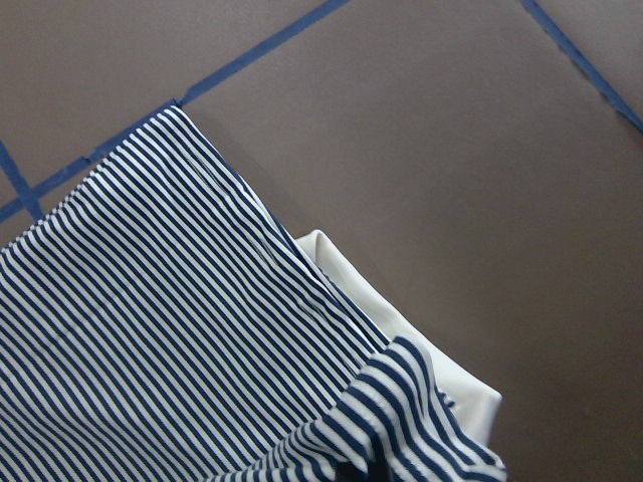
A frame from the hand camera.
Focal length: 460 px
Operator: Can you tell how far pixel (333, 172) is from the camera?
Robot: 335 mm
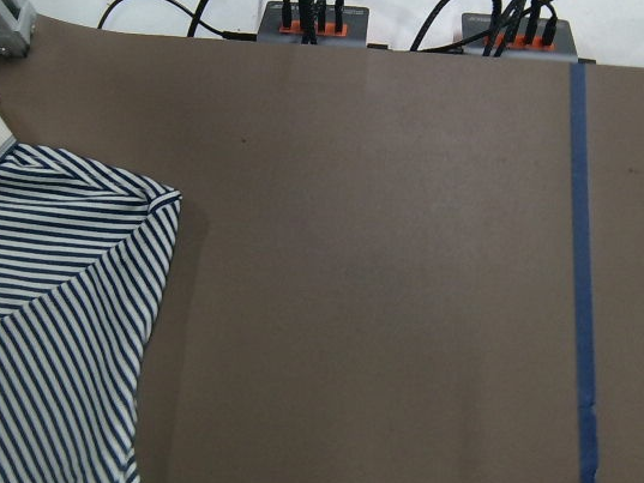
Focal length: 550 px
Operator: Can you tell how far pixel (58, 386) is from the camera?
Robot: 314 mm
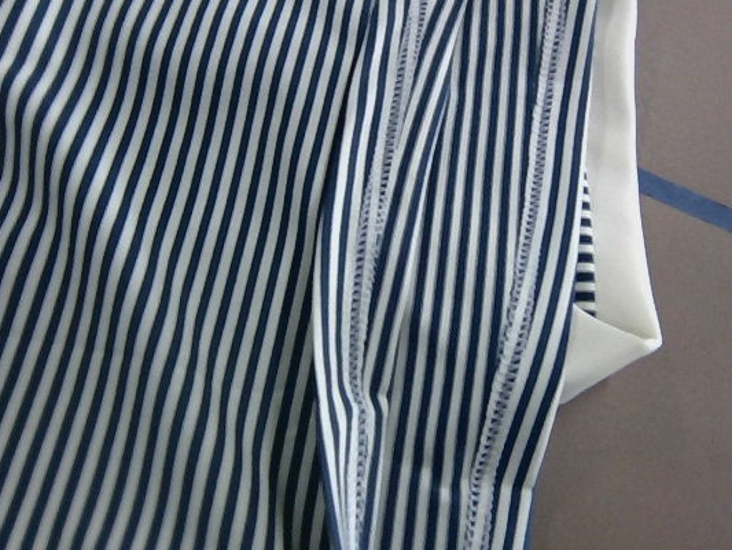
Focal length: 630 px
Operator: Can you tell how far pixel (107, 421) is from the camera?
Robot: 183 mm
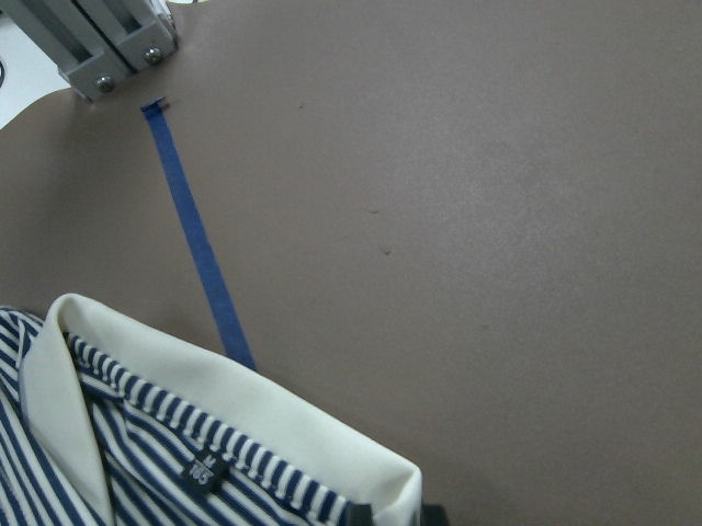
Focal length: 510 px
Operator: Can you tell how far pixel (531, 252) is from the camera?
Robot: 194 mm
